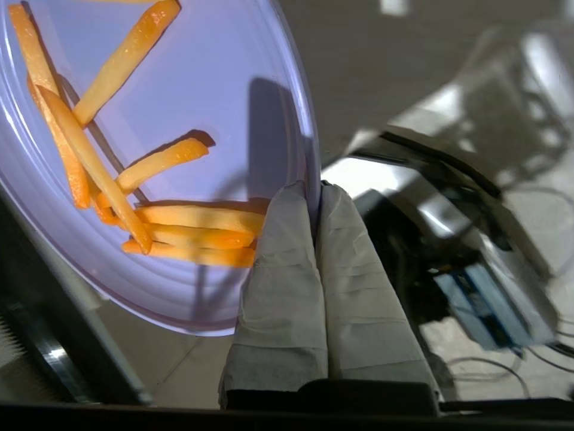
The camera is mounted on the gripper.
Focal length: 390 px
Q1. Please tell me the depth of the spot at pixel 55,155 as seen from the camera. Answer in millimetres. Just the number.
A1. 191

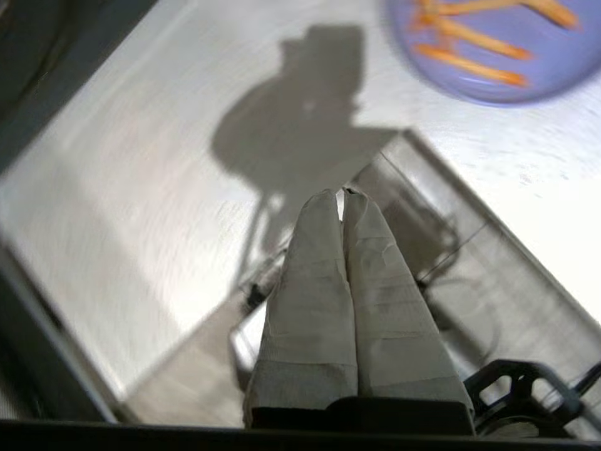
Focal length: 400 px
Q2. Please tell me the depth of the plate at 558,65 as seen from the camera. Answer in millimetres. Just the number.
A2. 325

